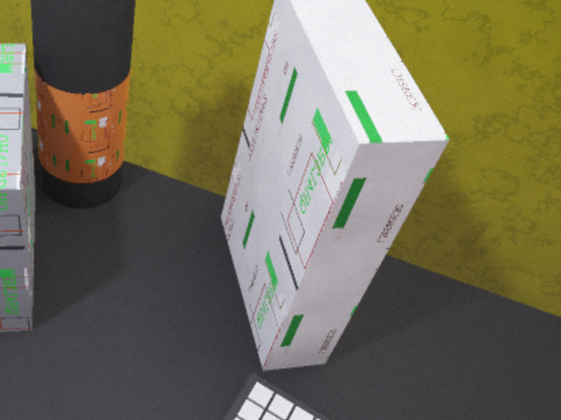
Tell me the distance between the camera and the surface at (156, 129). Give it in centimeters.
about 107.0 centimetres
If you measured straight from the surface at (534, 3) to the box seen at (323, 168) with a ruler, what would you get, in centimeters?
about 44.9 centimetres
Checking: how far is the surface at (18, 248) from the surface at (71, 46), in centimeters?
about 17.1 centimetres
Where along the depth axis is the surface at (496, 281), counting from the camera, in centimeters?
about 111.0 centimetres
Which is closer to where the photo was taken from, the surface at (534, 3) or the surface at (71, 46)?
the surface at (71, 46)
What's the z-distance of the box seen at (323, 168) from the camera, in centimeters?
about 47.4 centimetres
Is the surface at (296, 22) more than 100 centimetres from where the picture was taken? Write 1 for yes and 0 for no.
0
